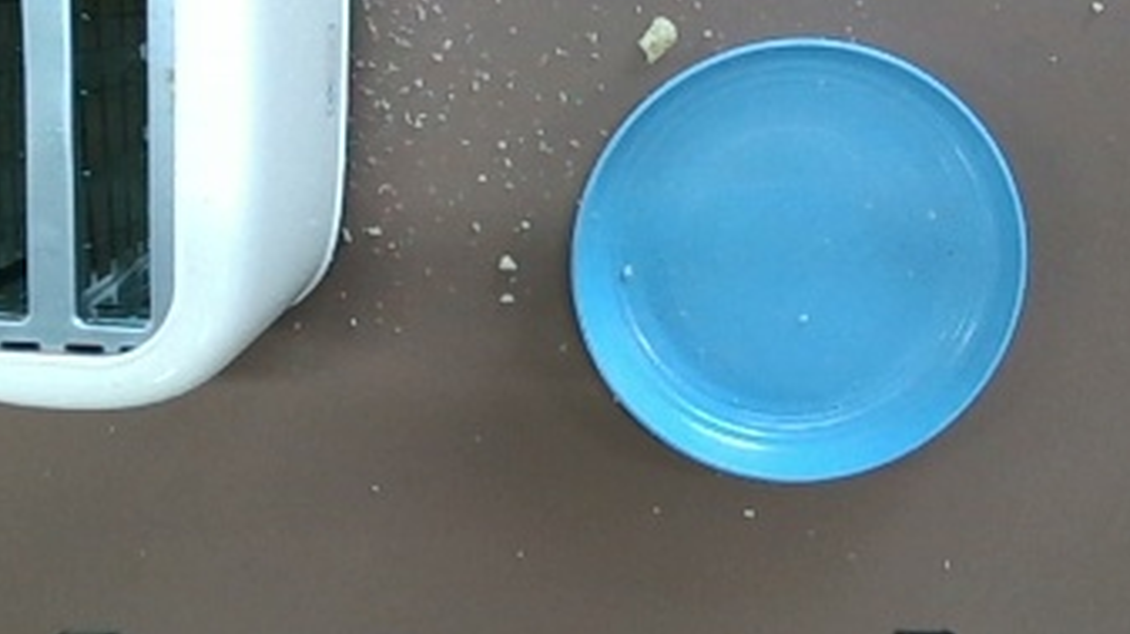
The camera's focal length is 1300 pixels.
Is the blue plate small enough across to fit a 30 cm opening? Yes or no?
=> Yes.
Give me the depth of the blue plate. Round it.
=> ~58 cm.
